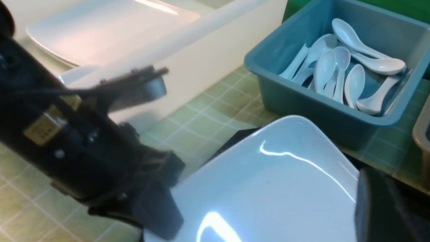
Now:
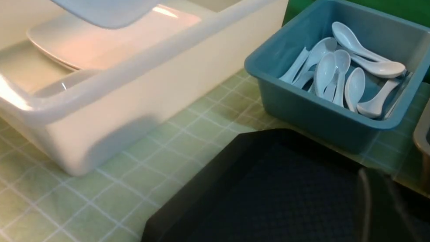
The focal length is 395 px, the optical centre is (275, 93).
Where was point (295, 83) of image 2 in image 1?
[294, 79]
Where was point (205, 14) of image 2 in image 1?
[205, 11]
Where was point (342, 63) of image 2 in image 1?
[342, 59]
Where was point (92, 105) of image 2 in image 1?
hidden
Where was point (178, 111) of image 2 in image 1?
[177, 108]
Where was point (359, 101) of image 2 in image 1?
[359, 97]
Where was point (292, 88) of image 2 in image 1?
[292, 85]
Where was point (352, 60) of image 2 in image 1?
[352, 57]
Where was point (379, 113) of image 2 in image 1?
[378, 109]
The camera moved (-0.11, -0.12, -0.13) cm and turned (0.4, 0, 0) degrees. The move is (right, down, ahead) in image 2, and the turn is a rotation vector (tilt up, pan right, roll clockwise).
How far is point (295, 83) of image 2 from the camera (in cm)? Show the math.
Match in image 1: (294, 79)
Lens distortion: small
Corrected for the turn = (294, 79) rotated by (-0.4, 0, 0) degrees = (294, 82)
Shift in x = 294 - 295 = -1 px, too small to triangulate
Estimated depth ≈ 65.5 cm
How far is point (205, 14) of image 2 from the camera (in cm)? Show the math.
Match in image 1: (205, 11)
Lens distortion: small
Corrected for the turn = (205, 11) rotated by (-0.4, 0, 0) degrees = (205, 14)
Shift in x = 205 - 205 = 0 px, too small to triangulate
Estimated depth ≈ 85.7 cm
